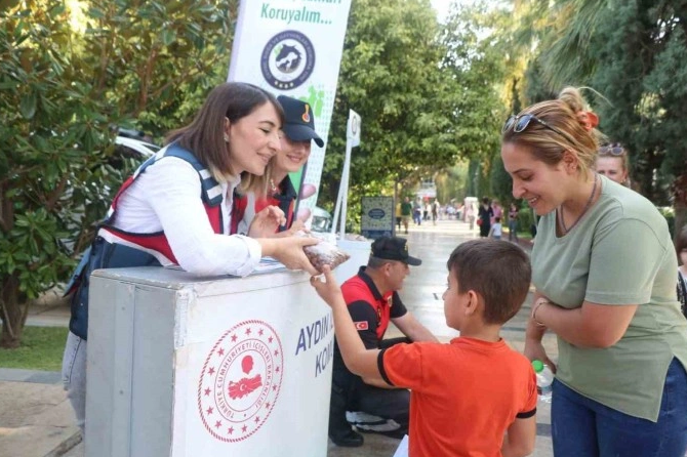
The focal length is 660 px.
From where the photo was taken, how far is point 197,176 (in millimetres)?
1768

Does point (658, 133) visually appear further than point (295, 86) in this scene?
Yes

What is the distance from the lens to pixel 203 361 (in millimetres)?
1554

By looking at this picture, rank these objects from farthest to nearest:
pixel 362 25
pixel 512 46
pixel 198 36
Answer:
pixel 512 46 → pixel 362 25 → pixel 198 36

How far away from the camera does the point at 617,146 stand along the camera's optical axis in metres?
3.13

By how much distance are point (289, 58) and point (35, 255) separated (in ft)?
8.00

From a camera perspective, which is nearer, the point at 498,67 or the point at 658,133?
the point at 658,133

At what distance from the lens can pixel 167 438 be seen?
1518 millimetres

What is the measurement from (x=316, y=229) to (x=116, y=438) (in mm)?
8837

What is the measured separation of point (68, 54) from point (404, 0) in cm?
1051

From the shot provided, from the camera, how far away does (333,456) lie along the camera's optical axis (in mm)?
3888

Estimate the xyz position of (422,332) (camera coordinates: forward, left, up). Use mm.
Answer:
(4471, -540, -707)

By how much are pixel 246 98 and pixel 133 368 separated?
0.84m

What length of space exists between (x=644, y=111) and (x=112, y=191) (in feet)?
26.2

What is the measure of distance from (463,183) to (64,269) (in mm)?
72400

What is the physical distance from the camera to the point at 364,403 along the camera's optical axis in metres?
4.02

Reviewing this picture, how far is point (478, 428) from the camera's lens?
186 cm

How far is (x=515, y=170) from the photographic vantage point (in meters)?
1.86

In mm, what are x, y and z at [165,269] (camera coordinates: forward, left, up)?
(1788, 480, -112)

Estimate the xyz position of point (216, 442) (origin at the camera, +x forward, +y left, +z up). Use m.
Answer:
(1.64, 0.31, -0.53)

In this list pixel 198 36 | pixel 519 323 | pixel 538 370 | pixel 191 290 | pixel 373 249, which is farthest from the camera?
pixel 519 323

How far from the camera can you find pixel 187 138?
6.25ft

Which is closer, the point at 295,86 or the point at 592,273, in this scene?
the point at 592,273
